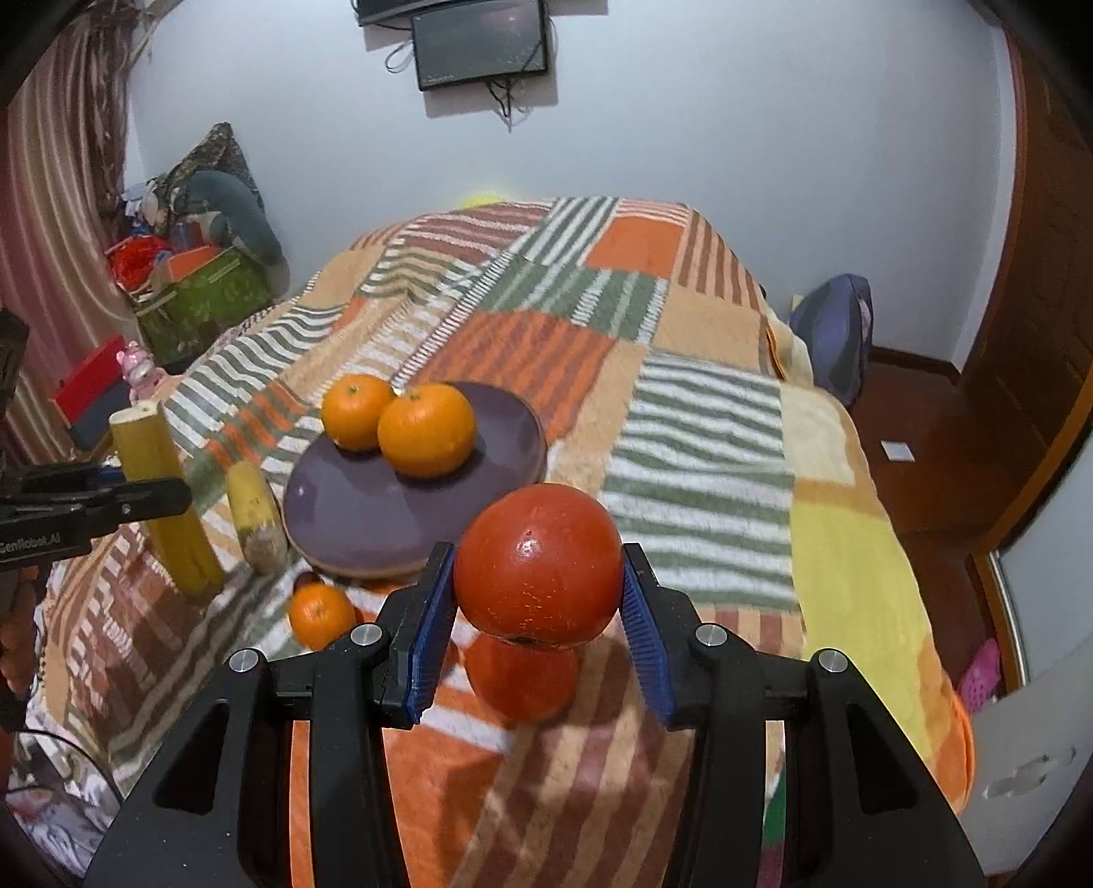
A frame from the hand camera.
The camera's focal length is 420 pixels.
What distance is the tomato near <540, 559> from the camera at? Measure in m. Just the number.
0.092
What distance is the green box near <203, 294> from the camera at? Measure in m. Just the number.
1.085
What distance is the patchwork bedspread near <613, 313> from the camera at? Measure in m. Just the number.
0.431
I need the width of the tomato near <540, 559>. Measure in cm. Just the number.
4.2
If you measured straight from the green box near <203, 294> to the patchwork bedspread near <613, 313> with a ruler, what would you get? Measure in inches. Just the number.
58.6
